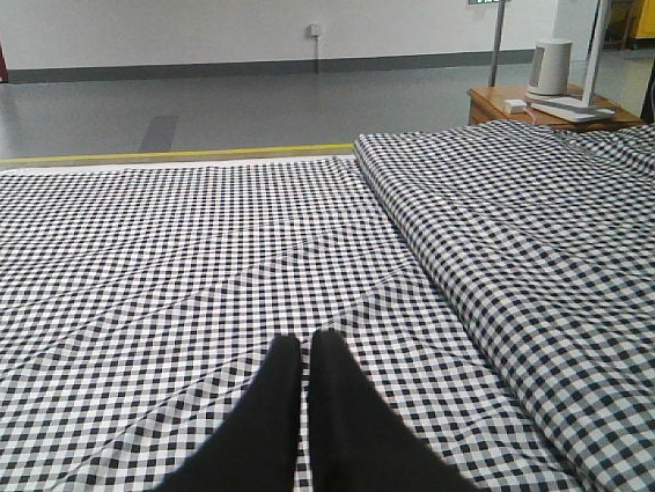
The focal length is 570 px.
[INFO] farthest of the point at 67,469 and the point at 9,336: point at 9,336
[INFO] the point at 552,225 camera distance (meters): 0.982
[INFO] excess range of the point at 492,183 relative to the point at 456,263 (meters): 0.246
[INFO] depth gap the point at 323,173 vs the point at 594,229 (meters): 0.470
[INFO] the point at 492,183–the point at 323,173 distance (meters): 0.438
